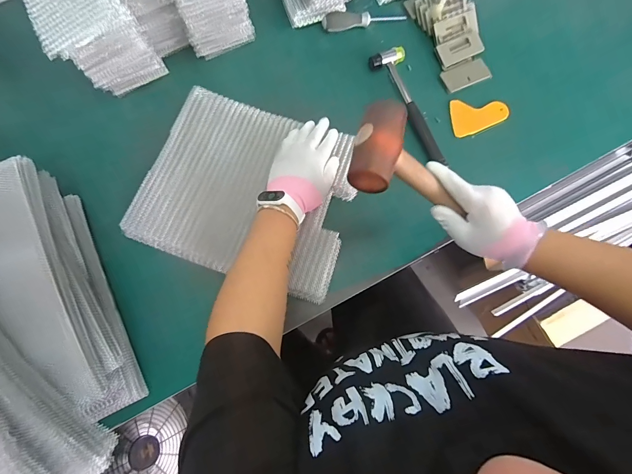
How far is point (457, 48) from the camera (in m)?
0.576
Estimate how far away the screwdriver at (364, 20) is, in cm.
58.9
